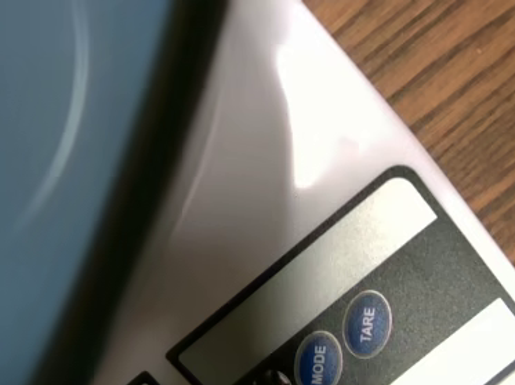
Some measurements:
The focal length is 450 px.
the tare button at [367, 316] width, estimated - 0.4 inches
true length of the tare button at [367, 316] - 0.6 inches
